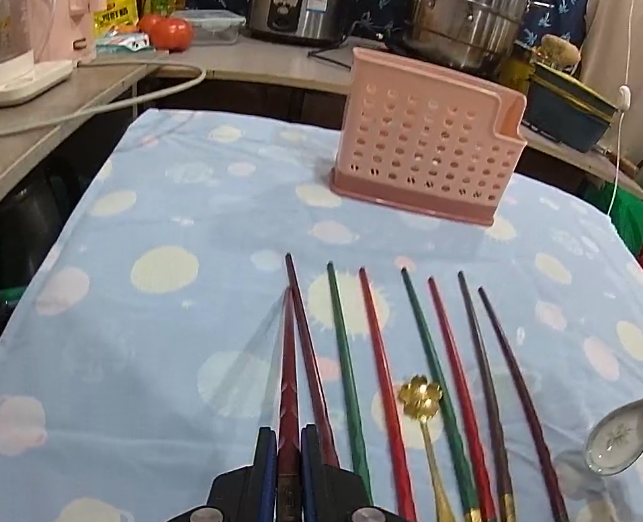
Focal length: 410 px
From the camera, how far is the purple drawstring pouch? I don't see any purple drawstring pouch in this image.
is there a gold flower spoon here Yes.
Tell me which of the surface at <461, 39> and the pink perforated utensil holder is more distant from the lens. The surface at <461, 39>.
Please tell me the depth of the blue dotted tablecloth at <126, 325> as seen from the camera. 247 mm.
